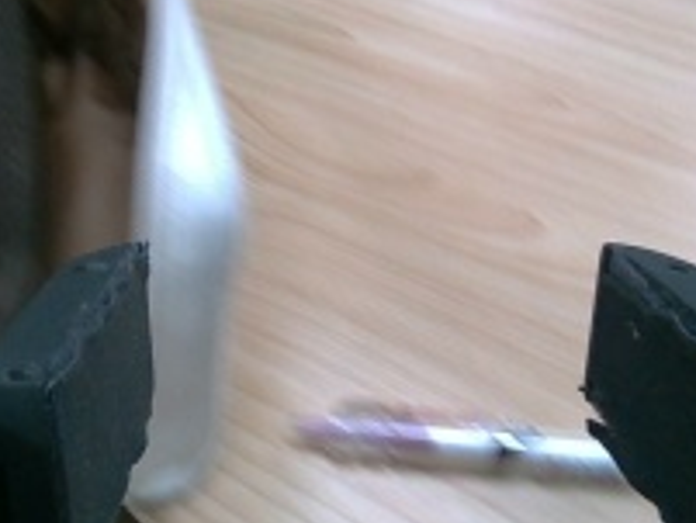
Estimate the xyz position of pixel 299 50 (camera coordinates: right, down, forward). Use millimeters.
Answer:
(-21, -92, 326)

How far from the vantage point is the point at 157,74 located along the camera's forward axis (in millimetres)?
149

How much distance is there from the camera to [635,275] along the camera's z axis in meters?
0.09

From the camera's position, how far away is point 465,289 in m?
0.24

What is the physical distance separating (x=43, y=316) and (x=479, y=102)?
9.63 inches

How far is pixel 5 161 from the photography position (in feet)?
0.67

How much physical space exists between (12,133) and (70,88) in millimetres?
90

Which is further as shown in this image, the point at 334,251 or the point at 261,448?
the point at 334,251

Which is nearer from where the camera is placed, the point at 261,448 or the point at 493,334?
the point at 261,448

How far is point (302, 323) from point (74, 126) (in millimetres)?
128

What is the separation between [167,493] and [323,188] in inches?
4.80

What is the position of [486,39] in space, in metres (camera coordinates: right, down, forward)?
(0.059, -0.095, 0.324)

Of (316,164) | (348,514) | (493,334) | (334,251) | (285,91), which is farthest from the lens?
(285,91)

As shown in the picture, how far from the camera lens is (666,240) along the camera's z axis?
25.2 cm

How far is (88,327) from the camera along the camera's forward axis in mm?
78

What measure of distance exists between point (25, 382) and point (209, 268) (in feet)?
0.26

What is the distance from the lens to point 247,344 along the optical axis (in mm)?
233

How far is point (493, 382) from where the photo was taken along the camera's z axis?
0.731ft

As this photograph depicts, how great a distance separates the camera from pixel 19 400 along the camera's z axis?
67 mm

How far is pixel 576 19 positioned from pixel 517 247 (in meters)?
0.13

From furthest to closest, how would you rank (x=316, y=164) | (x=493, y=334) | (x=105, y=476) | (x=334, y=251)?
1. (x=316, y=164)
2. (x=334, y=251)
3. (x=493, y=334)
4. (x=105, y=476)

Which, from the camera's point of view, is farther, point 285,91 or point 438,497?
point 285,91

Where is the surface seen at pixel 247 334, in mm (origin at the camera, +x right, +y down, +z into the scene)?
(-32, 23, 236)
